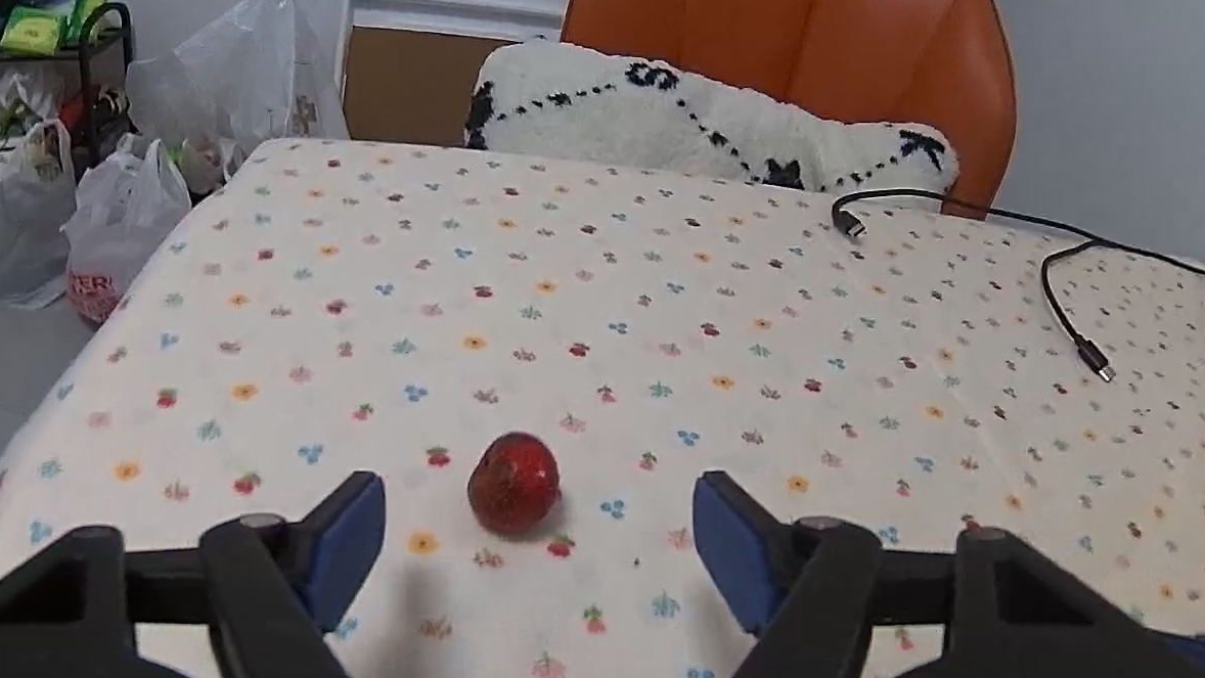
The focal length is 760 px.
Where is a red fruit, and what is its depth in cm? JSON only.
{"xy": [514, 479], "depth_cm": 18.9}
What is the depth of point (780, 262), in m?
0.344
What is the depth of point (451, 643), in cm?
16.9
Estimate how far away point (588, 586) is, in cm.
18.8
